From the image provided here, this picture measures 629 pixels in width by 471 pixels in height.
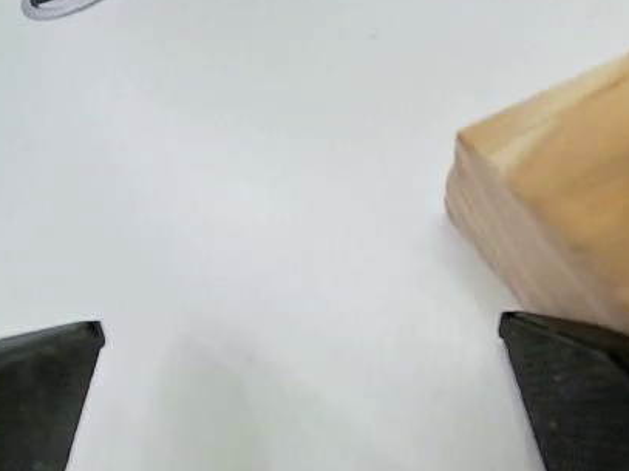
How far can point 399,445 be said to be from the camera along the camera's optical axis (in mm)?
97

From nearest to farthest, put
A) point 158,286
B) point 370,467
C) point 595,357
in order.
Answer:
point 595,357 < point 370,467 < point 158,286

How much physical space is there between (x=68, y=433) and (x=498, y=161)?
100 millimetres

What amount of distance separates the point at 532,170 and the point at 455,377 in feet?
0.152

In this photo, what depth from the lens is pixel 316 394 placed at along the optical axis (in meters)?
0.107

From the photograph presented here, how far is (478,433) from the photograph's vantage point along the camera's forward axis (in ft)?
0.318

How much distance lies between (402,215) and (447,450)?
0.066 m

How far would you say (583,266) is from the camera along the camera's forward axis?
87 mm

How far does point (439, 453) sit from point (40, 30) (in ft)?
0.909

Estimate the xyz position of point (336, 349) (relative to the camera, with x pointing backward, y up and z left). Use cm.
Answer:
(-11.4, -2.8, -0.6)

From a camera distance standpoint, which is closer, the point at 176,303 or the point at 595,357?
the point at 595,357

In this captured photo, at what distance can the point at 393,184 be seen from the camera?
0.146 metres

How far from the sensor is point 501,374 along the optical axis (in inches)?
4.10

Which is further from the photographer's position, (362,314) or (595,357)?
(362,314)

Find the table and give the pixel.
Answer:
(223, 149)

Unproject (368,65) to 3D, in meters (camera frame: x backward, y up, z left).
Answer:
(-0.186, 0.061, -0.019)

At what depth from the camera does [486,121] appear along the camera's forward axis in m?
0.115

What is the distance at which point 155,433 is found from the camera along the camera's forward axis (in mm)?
105
